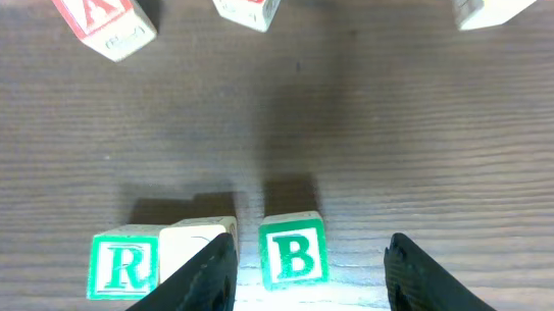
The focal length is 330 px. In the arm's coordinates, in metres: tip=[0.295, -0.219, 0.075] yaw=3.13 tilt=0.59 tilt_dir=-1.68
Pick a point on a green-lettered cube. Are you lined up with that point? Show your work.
Green-lettered cube: pixel (292, 231)
Going straight down, the gripper lands at: (297, 225)
Gap right in the picture ≈ -0.002 m
Gap up in the picture ≈ -0.003 m
Picture right, in the arm's axes = (cos(yaw), sin(yaw)) = (cos(3.13), sin(3.13)) = (-1.000, 0.012)
Picture up, in the arm's axes = (-sin(yaw), cos(yaw)) = (-0.012, -1.000)
Move = gap right × picture right + gap up × picture up = -0.002 × (-1.000, 0.012) + (-0.003) × (-0.012, -1.000) = (0.002, 0.003) m
Target = tip + move = (0.295, -0.219) + (0.002, 0.003) = (0.297, -0.216) m
Length of the move = √(0.002² + 0.003²) = 0.004 m
Lined up (within 0.02 m)? 0.004 < 0.02, so yes
